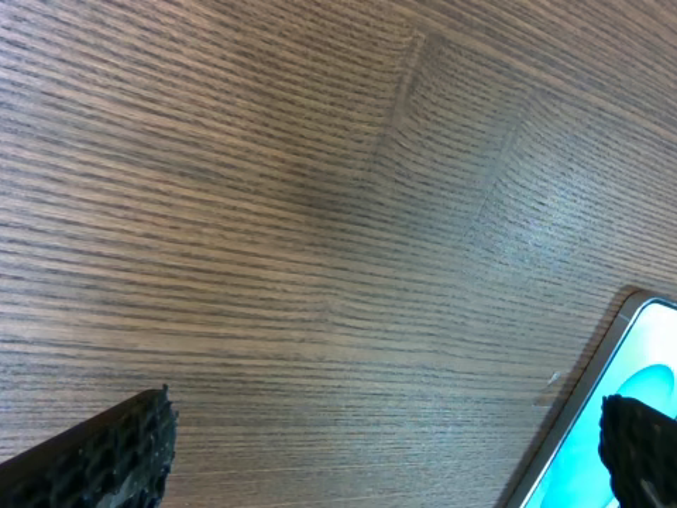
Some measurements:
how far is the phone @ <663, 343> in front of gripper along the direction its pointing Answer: 8.4 cm
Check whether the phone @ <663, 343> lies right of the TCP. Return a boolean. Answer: True
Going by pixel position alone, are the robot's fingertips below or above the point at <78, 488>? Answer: Above
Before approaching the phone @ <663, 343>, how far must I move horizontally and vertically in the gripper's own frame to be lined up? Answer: 11.3 cm right and 4.4 cm down
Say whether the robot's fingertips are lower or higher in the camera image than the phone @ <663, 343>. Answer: Lower
